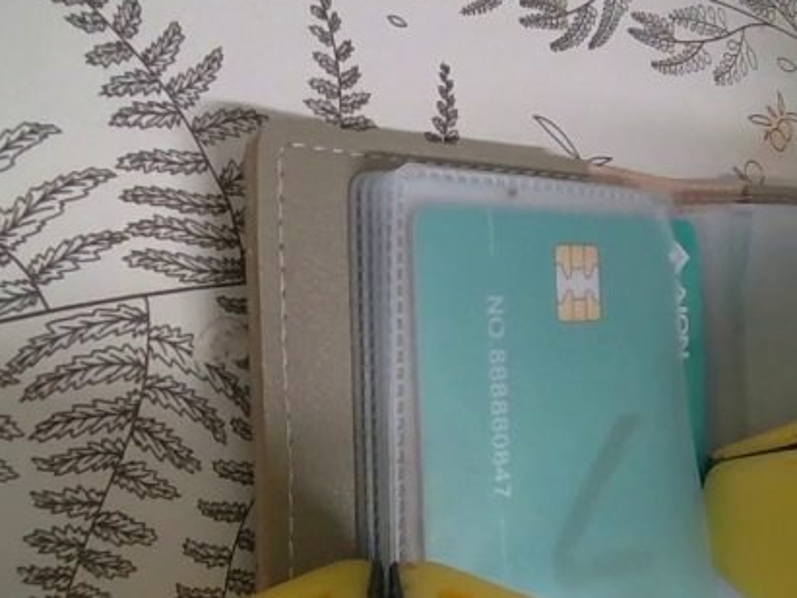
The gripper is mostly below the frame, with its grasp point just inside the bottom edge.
Euclidean distance, fingertips → the teal card seen at (561,484)? In inches, please.
Approximately 1.1 inches.
